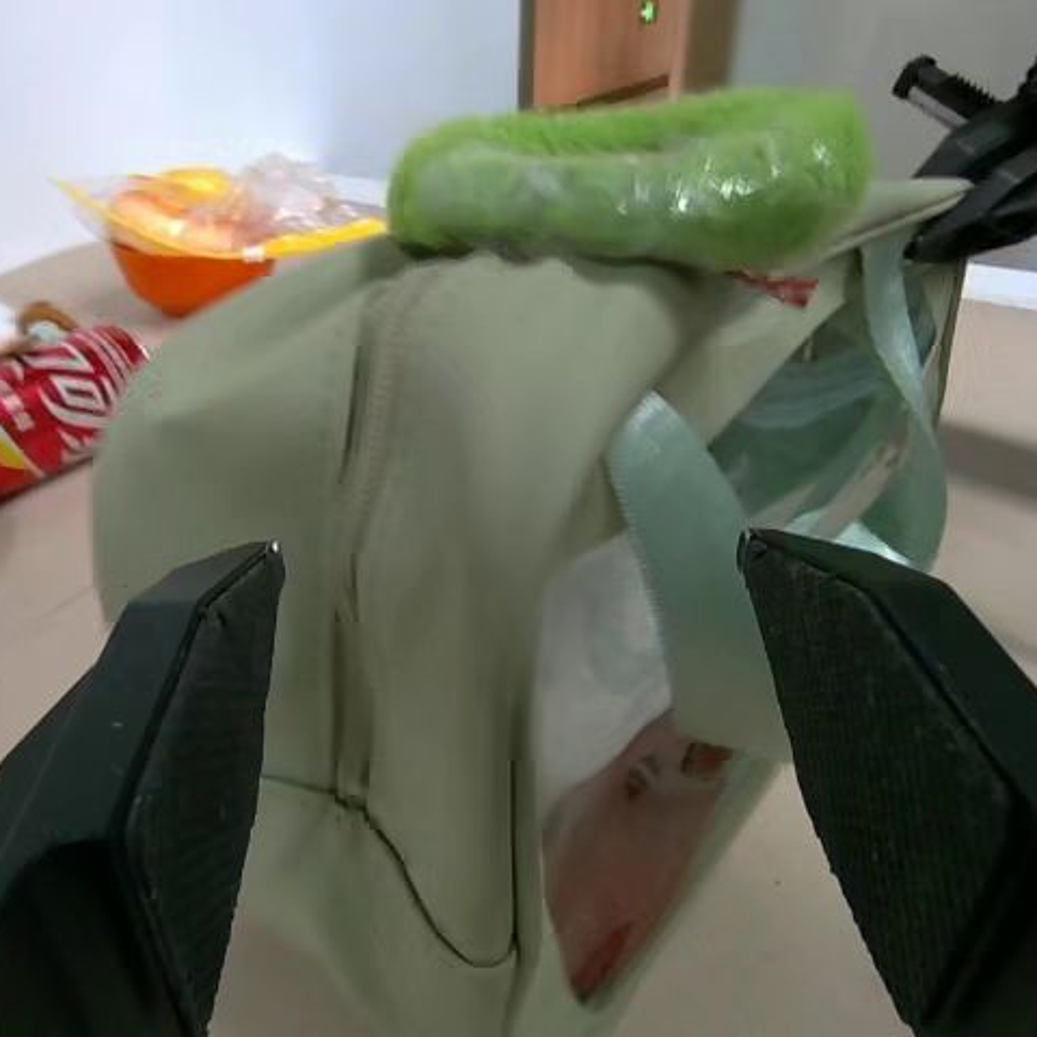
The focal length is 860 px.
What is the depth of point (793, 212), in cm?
12.1
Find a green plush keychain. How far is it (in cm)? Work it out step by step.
Position in the image: (724, 182)
Edge pixels: (392, 180), (869, 180)
Span in the image = 869 − 392 = 477 px
Real span ≈ 7.3 cm
Distance = focal length × real span / span in the image = 860 × 7.3 / 477 = 13.2 cm
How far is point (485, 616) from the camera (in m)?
0.114
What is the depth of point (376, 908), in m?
0.140
